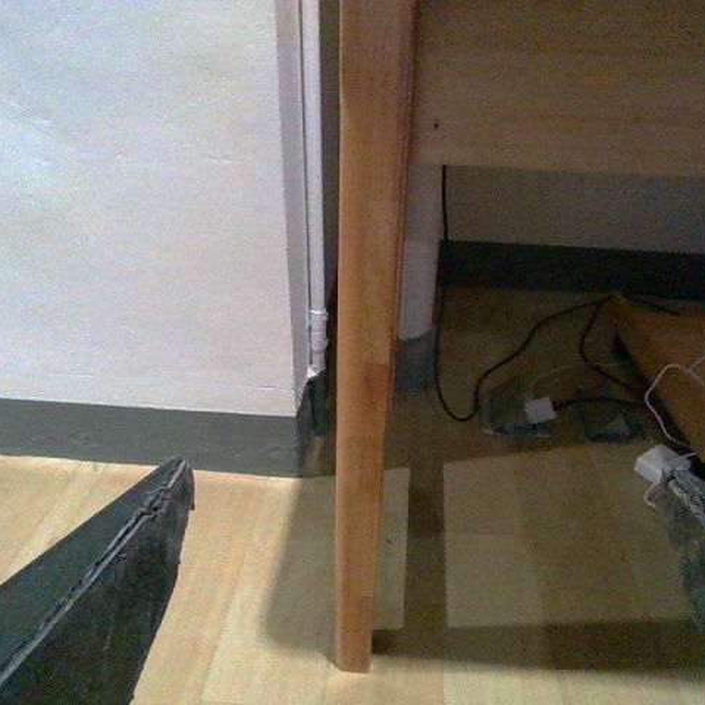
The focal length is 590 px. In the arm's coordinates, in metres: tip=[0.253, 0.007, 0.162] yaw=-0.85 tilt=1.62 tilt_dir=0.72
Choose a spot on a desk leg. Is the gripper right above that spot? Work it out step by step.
Desk leg: pixel (370, 338)
Going straight down, the gripper lands: below the image
Error right in the image ≈ -0.005 m
Error up in the image ≈ 0.294 m
Image right, in the arm's axes = (cos(yaw), sin(yaw)) = (cos(-0.85), sin(-0.85)) = (0.660, -0.751)
Image up, in the arm's axes = (-sin(yaw), cos(yaw)) = (0.751, 0.660)
Move = error right × image right + error up × image up = -0.005 × (0.660, -0.751) + 0.294 × (0.751, 0.660) = (0.217, 0.198) m
New position = tip + move = (0.253, 0.007) + (0.217, 0.198) = (0.470, 0.205) m
Distance to move = √(0.217² + 0.198²) = 0.294 m
Lined up (within 0.02 m)? 0.294 ≥ 0.02, so no
